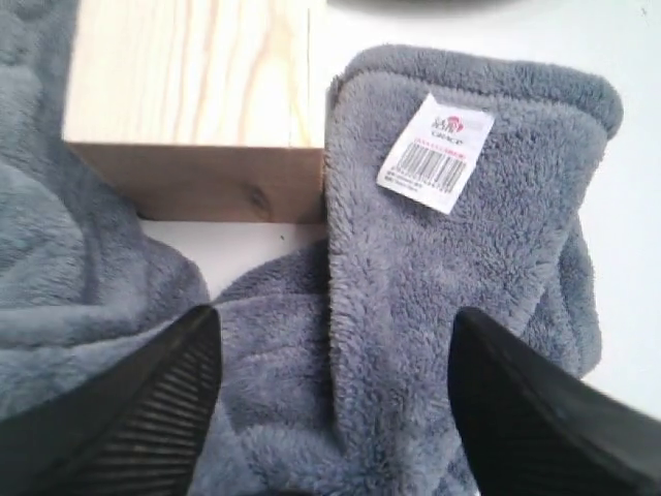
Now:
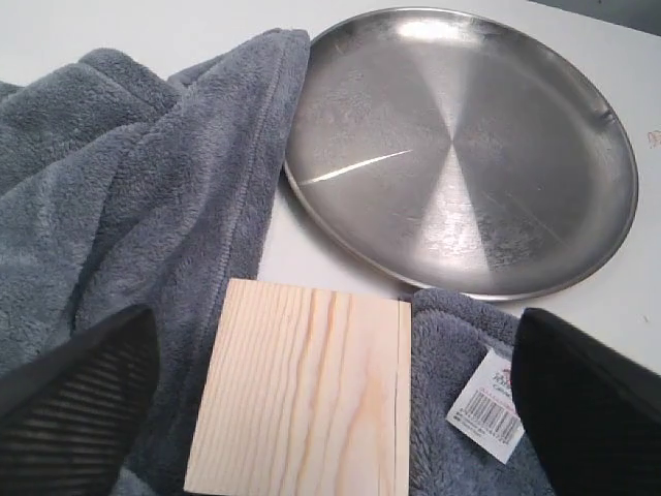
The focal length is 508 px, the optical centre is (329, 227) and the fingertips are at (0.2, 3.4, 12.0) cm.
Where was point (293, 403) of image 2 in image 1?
[186, 47]
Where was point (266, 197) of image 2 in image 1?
out of view
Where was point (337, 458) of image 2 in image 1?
[239, 95]
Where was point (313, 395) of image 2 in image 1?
[207, 35]
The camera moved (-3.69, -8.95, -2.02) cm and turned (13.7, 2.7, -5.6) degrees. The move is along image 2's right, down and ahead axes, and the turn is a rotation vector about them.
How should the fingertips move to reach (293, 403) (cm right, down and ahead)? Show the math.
Match in image 1: (186, 47)
Lens distortion: small
Without the rotation = (186, 47) rotated by (-13.7, -2.7, 5.6) degrees = (180, 160)
Disparity in y = 160 - 403 = -243 px
Pixels from centre = 160 - 227 = -67 px
Depth = (focal length * move down - pixels from centre * move ahead) / disparity = (508 * (-8.95) - (-67) * (-2.02)) / (-243) = (-4546.6 - 135.34) / (-243) = -4681.94 / (-243) = 19.3 cm
Right of the camera = (x - centre x) * depth / focal length = (293 - 329) * 19.3 / 508 = -1.4 cm
Down from the camera = (y - centre y) * depth / focal length = (403 - 227) * 19.3 / 508 = 6.7 cm
From the fingertips = (right, down, depth) - fingertips = (-1.4, 6.7, 19.3) - (0.2, 3.4, 12.0) = (-1.6, 3.3, 7.3) cm
Between the fingers? no
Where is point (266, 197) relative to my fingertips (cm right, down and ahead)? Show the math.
Match in image 1: out of view, so can't triangulate
Estimated depth ≈ 32.1 cm
Right of the camera = (x - centre x) * depth / focal length = (266 - 329) * 32.1 / 508 = -4.0 cm
Down from the camera = (y - centre y) * depth / focal length = (197 - 227) * 32.1 / 508 = -1.9 cm
From the fingertips = (right, down, depth) - fingertips = (-4.0, -1.9, 32.1) - (0.2, 3.4, 12.0) = (-4.2, -5.3, 20.1) cm
Between the fingers? no
